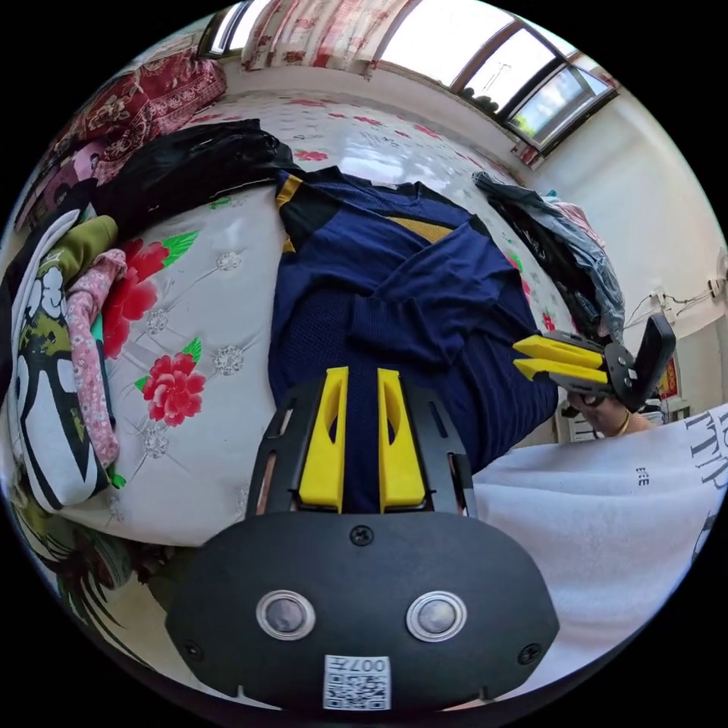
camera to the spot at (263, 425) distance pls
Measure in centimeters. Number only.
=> 18
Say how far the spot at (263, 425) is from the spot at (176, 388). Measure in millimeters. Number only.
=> 100
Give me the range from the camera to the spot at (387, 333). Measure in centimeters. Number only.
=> 24
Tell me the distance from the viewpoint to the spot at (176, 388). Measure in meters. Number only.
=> 0.16
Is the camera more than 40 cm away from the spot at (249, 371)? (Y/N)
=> N
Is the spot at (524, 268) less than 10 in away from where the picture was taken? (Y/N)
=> N
